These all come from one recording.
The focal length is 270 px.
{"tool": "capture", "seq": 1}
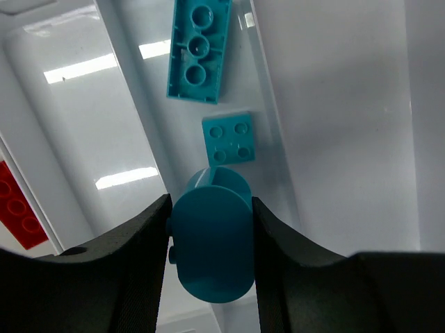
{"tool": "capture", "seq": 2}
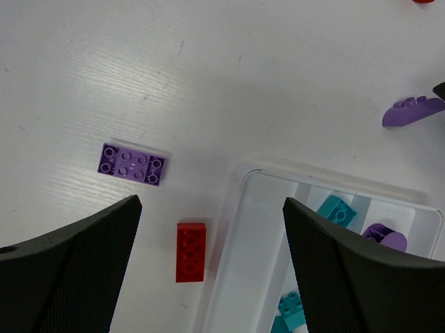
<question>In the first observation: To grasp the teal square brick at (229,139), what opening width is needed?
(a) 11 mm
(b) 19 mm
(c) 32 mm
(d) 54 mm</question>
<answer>(c) 32 mm</answer>
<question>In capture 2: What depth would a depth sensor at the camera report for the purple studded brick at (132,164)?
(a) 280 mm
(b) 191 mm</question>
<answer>(a) 280 mm</answer>
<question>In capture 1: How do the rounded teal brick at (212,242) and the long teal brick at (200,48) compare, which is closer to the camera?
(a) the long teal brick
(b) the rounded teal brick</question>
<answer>(b) the rounded teal brick</answer>
